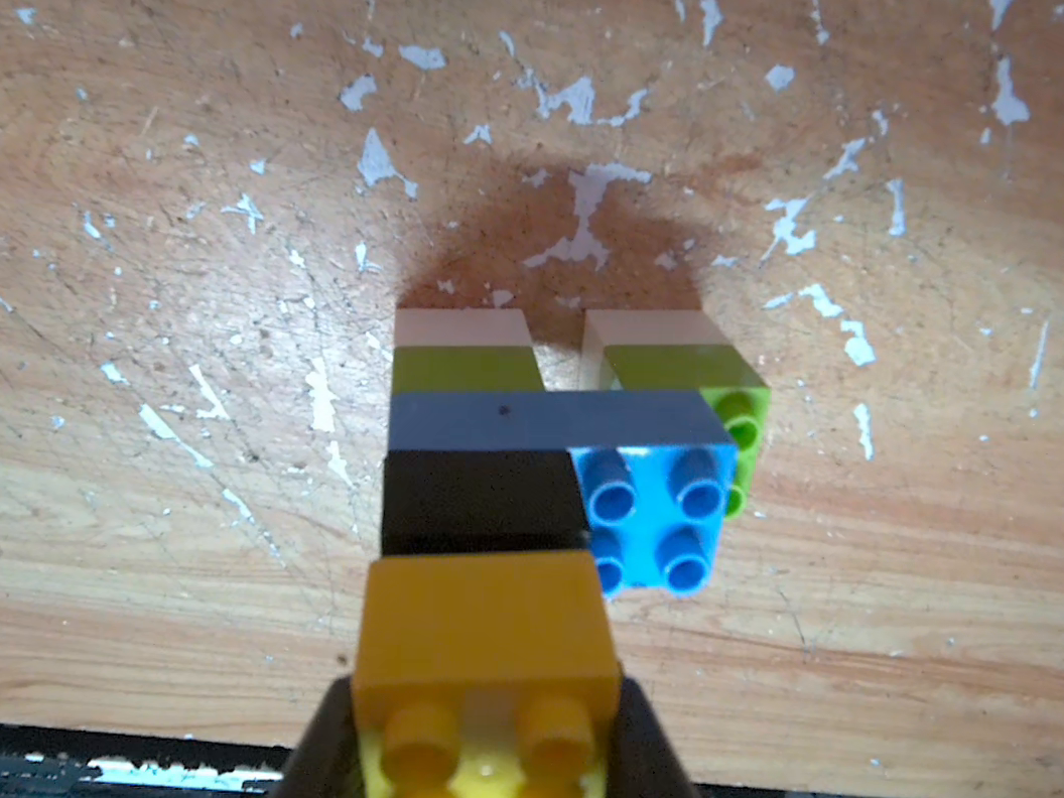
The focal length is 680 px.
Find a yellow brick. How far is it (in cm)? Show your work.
Position in the image: (489, 667)
Endpoints: (355, 717), (616, 708)
Apparent span = √((616 − 355)² + (717 − 708)²) = 261 px
True span ≈ 3.1 cm
Depth = focal length × true span / apparent span = 680 × 3.1 / 261 = 8.1 cm
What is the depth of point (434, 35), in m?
0.145
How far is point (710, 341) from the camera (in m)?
0.160
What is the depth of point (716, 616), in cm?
22.1
